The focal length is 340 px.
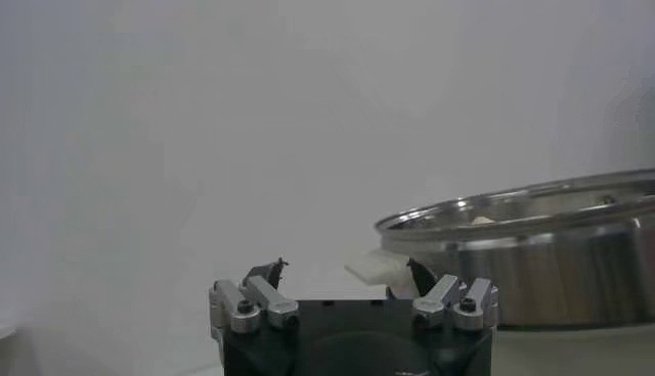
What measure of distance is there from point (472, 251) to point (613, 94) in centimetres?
85.0

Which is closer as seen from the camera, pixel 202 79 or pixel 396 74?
pixel 202 79

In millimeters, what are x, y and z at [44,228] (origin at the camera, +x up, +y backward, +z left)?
(-66, -563, 481)

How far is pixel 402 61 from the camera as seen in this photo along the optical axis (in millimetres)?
691

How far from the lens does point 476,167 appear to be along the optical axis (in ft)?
2.36

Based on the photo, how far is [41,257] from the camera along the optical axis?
22.17 inches

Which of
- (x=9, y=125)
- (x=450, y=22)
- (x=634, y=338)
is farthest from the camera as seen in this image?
(x=450, y=22)

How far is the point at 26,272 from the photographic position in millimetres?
559

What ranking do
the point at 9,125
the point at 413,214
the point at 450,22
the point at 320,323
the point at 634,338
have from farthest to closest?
the point at 450,22
the point at 9,125
the point at 413,214
the point at 634,338
the point at 320,323

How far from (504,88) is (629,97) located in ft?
1.12

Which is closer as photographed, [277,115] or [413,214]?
[413,214]

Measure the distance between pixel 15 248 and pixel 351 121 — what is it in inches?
24.54

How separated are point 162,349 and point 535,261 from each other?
24.99 inches

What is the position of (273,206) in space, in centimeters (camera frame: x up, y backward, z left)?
(-3.3, -64.1, 10.5)

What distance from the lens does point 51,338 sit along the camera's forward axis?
56.8cm

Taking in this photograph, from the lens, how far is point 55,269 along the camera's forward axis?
22.35 inches

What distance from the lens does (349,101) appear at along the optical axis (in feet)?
2.20

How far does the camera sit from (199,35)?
611 mm

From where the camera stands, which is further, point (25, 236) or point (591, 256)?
point (25, 236)

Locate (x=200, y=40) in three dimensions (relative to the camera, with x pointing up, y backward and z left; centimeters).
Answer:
(27.3, -61.2, 23.6)

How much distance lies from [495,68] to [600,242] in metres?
0.65

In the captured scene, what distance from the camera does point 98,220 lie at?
0.58m

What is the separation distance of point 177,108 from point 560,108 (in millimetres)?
818
